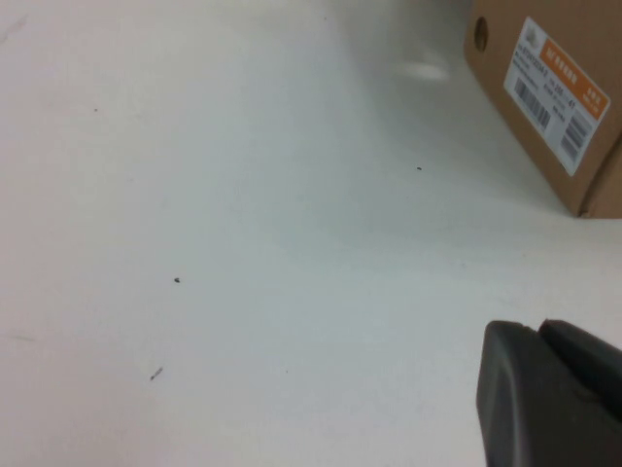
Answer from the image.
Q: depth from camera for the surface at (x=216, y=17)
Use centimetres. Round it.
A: 47
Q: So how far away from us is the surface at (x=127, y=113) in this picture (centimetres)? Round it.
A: 36
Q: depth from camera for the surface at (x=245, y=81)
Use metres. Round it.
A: 0.40
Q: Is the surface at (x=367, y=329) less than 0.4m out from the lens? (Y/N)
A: Y.
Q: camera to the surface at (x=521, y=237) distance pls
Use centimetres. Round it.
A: 33
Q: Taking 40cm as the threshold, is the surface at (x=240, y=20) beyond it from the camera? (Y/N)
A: Y.
